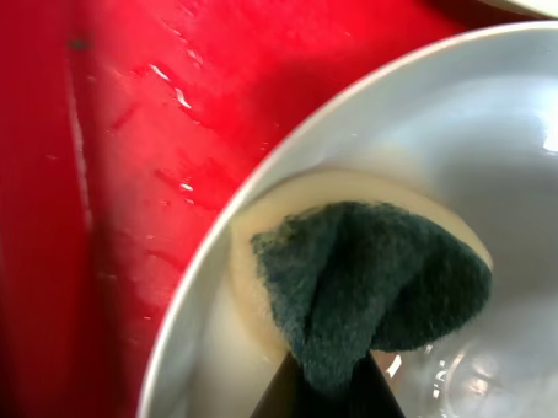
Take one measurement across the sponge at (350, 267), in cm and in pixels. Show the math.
Real size: about 5.6 cm
Endpoints: (252, 327), (446, 209)
Size in the image = sqrt((446 - 252)^2 + (327 - 209)^2) = 227 px
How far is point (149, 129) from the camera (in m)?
0.083
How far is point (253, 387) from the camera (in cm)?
9.5
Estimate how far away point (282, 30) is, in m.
0.086
